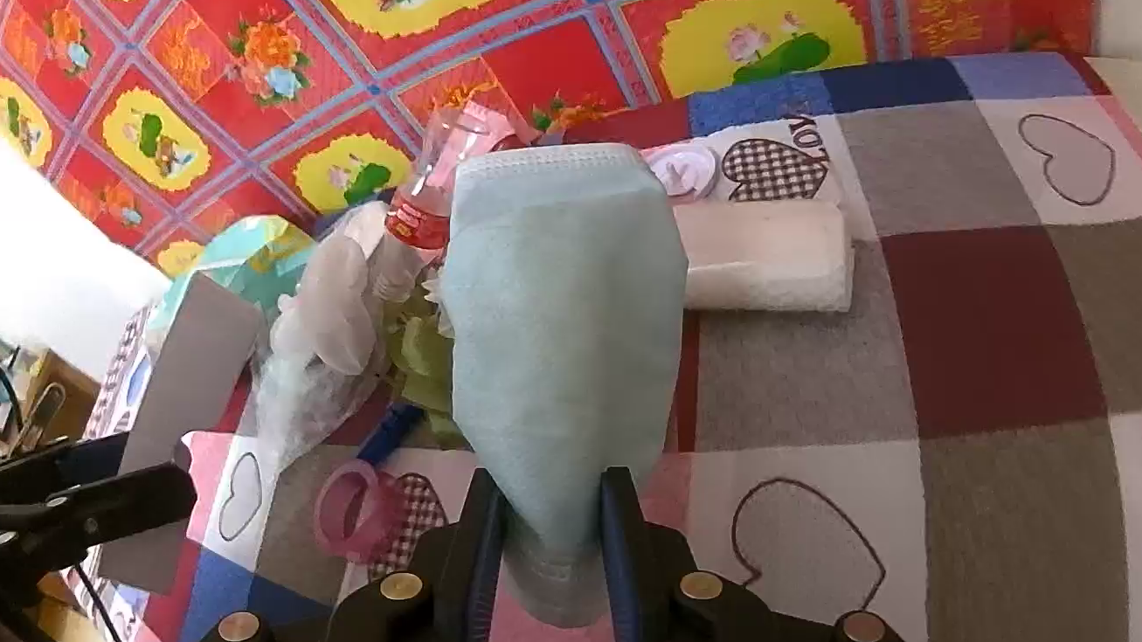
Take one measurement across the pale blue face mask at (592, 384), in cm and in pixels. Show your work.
True size ~ 5.2 cm
Edges: (452, 393), (676, 380)
Size in the image = sqrt((676 - 452)**2 + (393 - 380)**2) = 224 px
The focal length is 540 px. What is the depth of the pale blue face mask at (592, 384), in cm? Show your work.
Distance = focal length * true size / size in the image = 540 * 5.2 / 224 = 12.5 cm
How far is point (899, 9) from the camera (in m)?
0.19
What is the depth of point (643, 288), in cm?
12.3
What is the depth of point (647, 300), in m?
0.12
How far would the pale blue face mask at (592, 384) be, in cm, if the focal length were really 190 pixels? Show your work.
Distance = focal length * true size / size in the image = 190 * 5.2 / 224 = 4.4 cm
